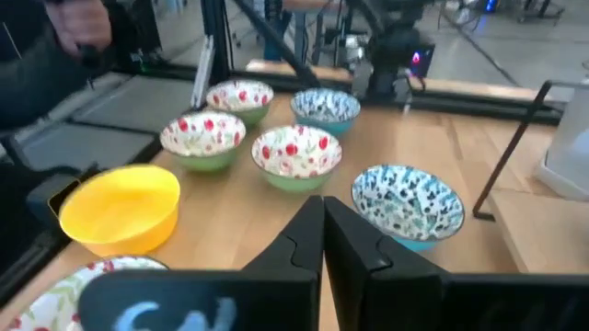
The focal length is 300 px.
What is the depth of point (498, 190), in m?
0.365
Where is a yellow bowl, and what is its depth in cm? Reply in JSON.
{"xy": [120, 211], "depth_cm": 36.7}
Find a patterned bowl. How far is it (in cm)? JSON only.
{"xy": [295, 151], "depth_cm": 45.8}
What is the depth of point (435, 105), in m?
0.633
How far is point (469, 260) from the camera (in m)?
0.333
